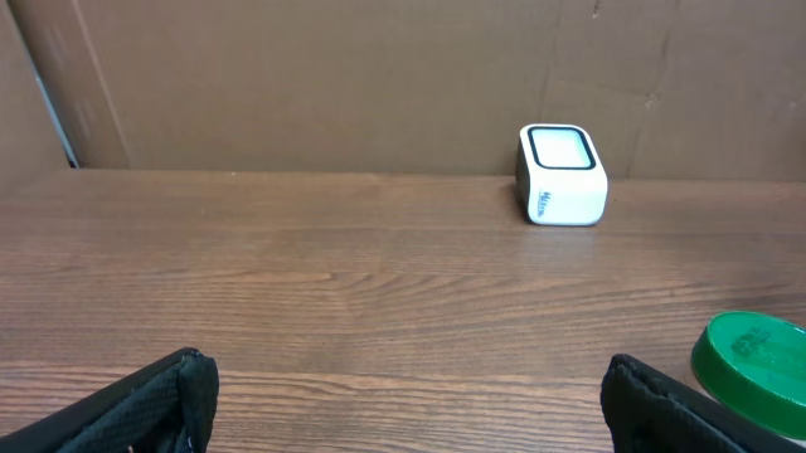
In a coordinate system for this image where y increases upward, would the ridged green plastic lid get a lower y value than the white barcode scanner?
Yes
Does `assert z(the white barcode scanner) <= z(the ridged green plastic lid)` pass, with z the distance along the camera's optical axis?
No
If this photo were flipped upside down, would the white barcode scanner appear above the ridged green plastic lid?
No
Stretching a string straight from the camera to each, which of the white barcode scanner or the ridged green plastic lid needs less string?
The ridged green plastic lid
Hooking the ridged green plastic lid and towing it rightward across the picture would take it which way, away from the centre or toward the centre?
Away from the centre
